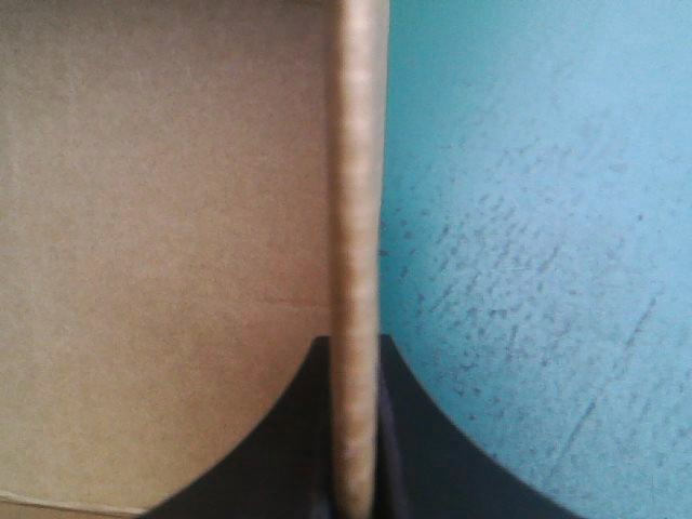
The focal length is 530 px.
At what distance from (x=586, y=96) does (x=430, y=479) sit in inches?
9.84

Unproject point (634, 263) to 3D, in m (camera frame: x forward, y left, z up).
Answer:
(0.250, -0.134, -0.013)

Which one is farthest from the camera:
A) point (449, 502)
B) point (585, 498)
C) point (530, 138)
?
point (530, 138)

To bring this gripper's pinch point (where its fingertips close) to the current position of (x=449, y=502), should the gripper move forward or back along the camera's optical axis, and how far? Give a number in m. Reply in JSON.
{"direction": "back", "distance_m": 0.061}

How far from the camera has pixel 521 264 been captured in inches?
10.09

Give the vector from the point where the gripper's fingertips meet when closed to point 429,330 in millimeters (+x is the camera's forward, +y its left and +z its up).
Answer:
(134, -39, -14)

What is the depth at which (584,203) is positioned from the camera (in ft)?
0.847

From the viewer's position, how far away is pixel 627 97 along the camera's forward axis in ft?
0.870

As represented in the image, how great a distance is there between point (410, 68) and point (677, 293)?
16.9cm

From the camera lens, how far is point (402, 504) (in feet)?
0.205

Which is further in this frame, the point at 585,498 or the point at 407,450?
the point at 585,498

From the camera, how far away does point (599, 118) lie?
0.871ft

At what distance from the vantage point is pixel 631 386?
23.9 centimetres

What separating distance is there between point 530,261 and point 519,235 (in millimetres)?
13

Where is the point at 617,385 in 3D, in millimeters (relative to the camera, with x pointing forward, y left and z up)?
(240, -121, -67)

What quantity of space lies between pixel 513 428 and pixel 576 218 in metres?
0.102

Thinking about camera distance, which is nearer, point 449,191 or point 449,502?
point 449,502

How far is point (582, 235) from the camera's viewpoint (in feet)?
0.838

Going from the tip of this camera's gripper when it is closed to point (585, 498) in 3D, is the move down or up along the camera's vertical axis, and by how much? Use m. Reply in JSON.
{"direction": "down", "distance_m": 0.081}

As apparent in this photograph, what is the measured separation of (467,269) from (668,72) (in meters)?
0.138

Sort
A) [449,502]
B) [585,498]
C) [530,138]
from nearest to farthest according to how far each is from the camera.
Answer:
1. [449,502]
2. [585,498]
3. [530,138]

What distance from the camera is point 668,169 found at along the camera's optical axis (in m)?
0.255

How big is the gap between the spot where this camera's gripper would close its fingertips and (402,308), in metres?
0.141

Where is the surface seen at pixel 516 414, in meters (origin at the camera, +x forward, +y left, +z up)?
(0.243, -0.077, -0.081)

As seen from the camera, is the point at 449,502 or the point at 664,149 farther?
the point at 664,149

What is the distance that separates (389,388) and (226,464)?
0.110 feet

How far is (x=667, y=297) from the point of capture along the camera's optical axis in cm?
24.4
